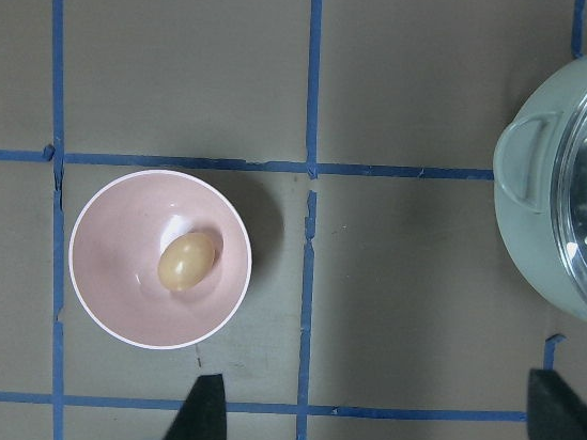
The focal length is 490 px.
How much further along its pointing direction must the tool tip go to reach the level of the egg?

276 mm in the pointing direction.

What's the remaining forward stroke to the pink bowl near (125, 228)?

It's 296 mm.

Do we move right or left to line up with the pink bowl?

Left for the pink bowl.

How much do I need to move up or down, in my own frame, to center the gripper on the pink bowl?

Shift 9 mm up to line up.

